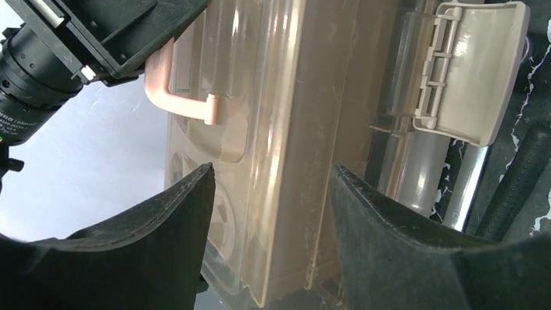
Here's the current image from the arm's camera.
Q1. From where the camera stands, is the lid @ (475, 49) or the handle @ (542, 138) closer?
A1. For the lid @ (475, 49) versus the handle @ (542, 138), closer to the camera is the lid.

Q2. Please, the length of the lid @ (475, 49)?
A2. The object referred to as the lid @ (475, 49) is roughly 0.085m long.

Q3. Estimate, in the real 3D scene, the distance from the handle @ (542, 138) to the lid @ (475, 49).
A3. The straight-line distance between the handle @ (542, 138) and the lid @ (475, 49) is 0.114m.

